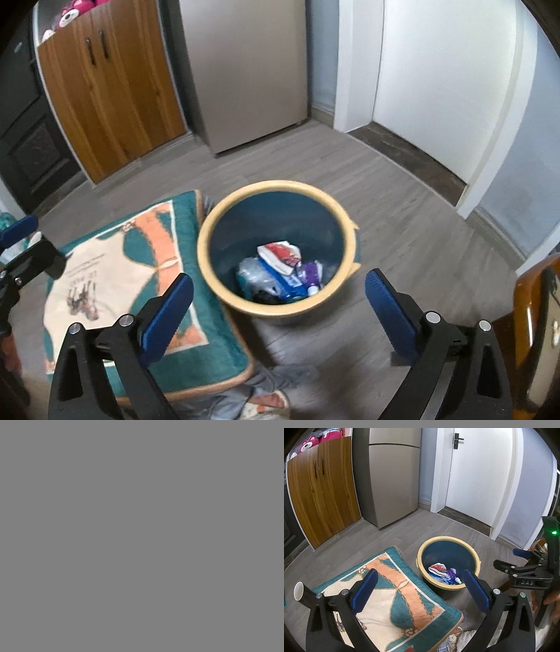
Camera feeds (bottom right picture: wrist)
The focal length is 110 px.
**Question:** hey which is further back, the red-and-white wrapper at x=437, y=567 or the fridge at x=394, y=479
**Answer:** fridge

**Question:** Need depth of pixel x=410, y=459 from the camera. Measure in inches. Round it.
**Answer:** 30

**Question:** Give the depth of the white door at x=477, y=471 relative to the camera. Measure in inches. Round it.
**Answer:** 34

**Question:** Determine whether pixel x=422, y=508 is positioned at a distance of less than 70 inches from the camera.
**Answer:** Yes.

